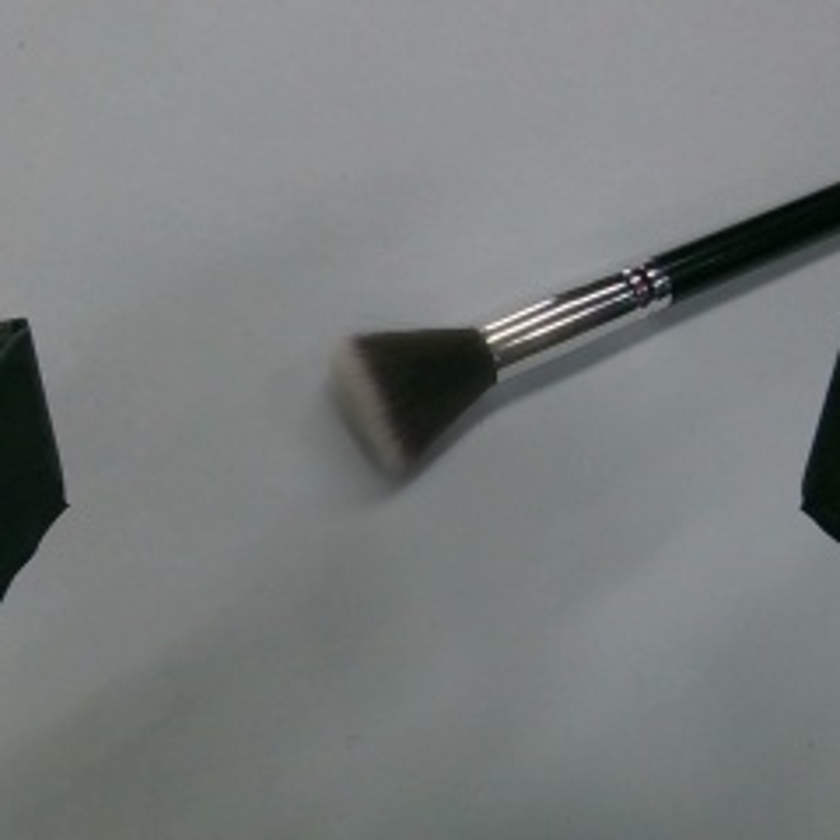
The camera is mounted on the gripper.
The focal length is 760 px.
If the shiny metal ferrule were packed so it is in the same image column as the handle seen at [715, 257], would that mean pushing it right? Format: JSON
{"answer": "yes"}
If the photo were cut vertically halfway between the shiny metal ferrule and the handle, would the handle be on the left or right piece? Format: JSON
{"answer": "right"}
